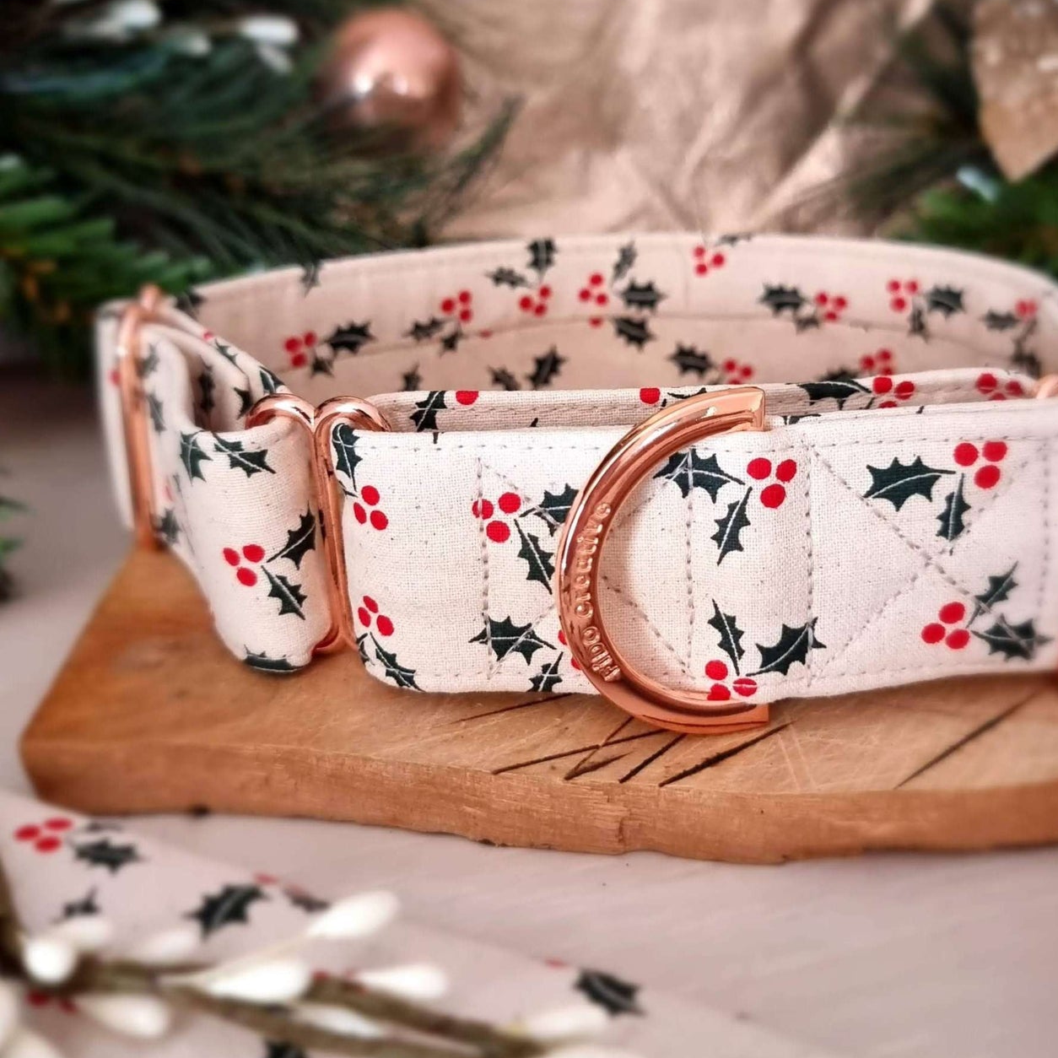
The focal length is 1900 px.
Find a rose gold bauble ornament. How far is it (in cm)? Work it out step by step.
Pixel: (394, 75)
Edge pixels: (336, 34), (456, 119)
Size in the image = sqrt((456 - 336)^2 + (119 - 34)^2) = 147 px
Real size ≈ 3.1 cm
Depth = focal length * real size / size in the image = 1900 * 3.1 / 147 = 40.1 cm
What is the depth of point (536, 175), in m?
0.478
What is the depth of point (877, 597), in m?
0.299
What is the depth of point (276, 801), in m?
0.312
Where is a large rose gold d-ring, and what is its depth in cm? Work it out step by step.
Pixel: (591, 552)
Edge pixels: (628, 712), (660, 410)
Size in the image = sqrt((660 - 628)^2 + (712 - 410)^2) = 304 px
Real size ≈ 4.7 cm
Depth = focal length * real size / size in the image = 1900 * 4.7 / 304 = 29.4 cm
